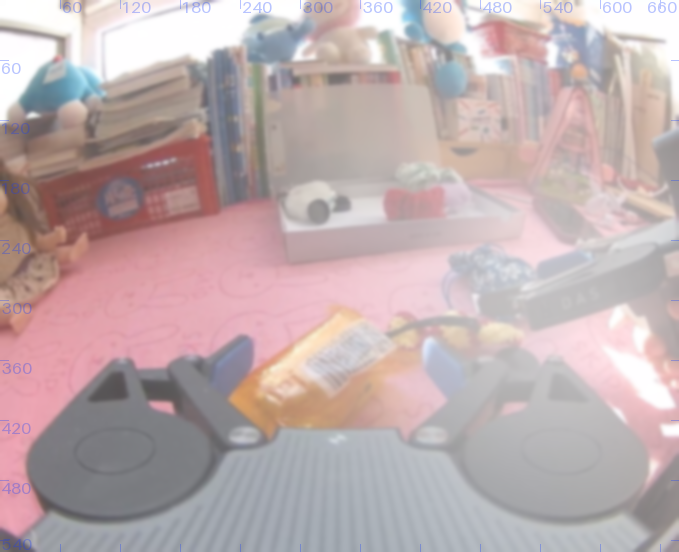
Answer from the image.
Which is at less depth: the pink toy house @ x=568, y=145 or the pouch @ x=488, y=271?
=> The pouch.
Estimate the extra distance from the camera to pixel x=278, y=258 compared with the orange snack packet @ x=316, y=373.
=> 21.1 cm.
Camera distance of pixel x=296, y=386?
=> 13.0 cm.
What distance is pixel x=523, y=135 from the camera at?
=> 64.3 cm.
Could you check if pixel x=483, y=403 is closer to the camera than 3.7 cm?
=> No.
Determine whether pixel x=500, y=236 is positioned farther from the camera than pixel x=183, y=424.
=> Yes.
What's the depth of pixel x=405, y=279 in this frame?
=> 29.3 cm.
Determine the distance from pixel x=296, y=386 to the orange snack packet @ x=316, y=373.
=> 1.1 cm.
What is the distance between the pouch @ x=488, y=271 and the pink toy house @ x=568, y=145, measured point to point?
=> 49.6 cm.
